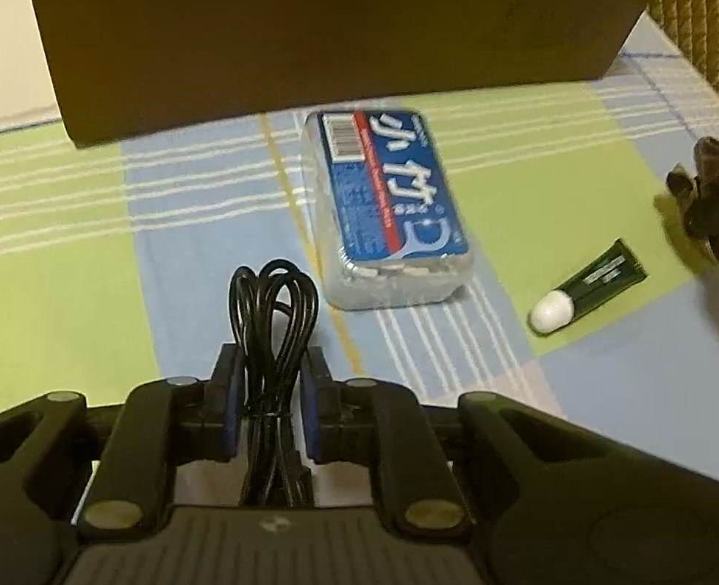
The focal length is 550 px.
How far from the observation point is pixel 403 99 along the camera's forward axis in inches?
10.97

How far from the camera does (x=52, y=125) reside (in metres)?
0.225

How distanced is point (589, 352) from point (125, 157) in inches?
8.94

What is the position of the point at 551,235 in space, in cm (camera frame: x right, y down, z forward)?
(9.5, -2.5, 25.7)

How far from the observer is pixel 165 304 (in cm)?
19.9

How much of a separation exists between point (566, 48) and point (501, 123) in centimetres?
6.8

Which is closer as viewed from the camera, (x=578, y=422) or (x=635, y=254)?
(x=578, y=422)

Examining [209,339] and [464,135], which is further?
[464,135]

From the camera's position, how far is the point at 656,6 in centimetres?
73.7

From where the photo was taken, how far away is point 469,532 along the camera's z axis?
0.210ft

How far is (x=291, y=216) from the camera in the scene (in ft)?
0.754

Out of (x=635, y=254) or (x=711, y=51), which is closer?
(x=635, y=254)

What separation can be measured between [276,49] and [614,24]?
0.216 meters

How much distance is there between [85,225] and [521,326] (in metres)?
0.189

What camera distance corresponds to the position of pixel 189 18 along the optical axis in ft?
0.610

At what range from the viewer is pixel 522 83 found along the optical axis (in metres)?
0.306

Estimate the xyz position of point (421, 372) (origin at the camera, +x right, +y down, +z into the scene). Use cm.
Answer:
(2.4, 3.1, 20.9)

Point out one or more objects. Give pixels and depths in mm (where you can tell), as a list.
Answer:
- bundled black cable (275, 336)
- white cap (551, 313): 219 mm
